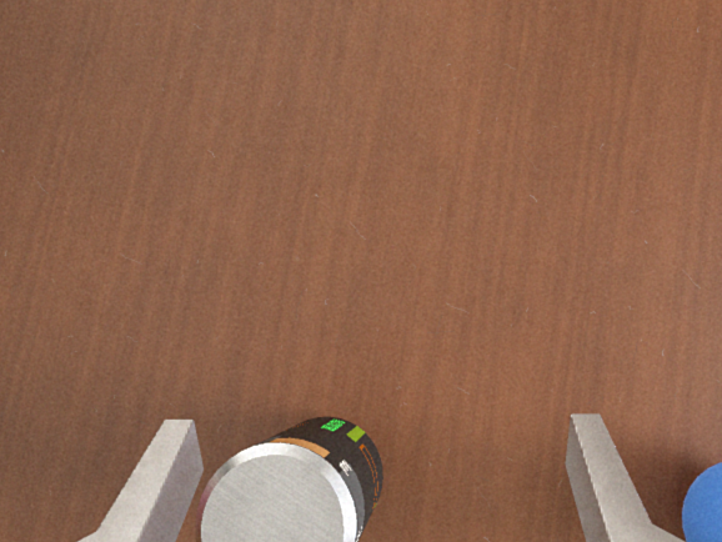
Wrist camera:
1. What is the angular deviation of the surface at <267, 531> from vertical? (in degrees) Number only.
90
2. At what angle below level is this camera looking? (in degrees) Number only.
80
